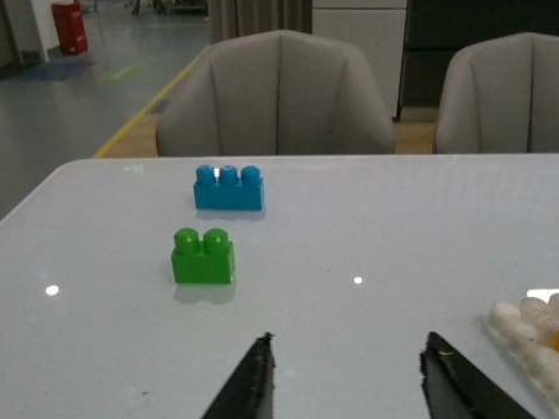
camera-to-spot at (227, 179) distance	69.1 centimeters
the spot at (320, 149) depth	100.5 centimeters
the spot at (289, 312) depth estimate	50.5 centimeters
